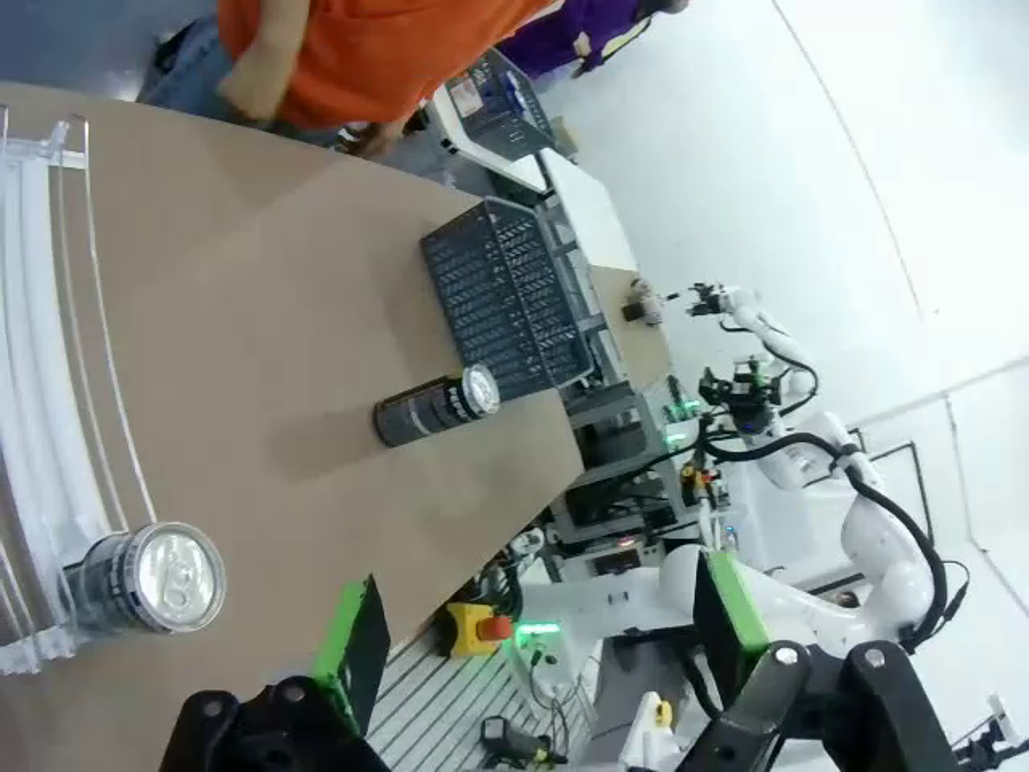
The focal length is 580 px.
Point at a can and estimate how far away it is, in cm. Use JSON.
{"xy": [444, 402], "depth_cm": 59.5}
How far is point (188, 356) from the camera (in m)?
0.436
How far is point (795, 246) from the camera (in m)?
4.073
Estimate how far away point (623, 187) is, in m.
4.597
